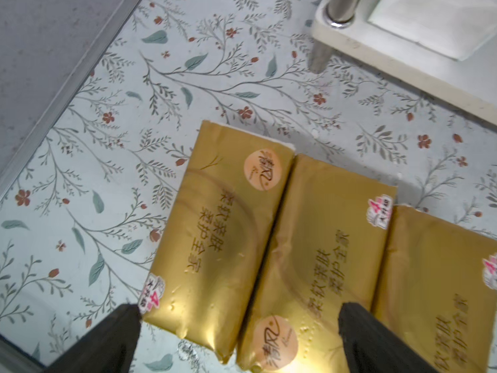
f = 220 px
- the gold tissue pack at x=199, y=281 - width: 0.07 m
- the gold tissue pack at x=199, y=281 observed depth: 0.15 m
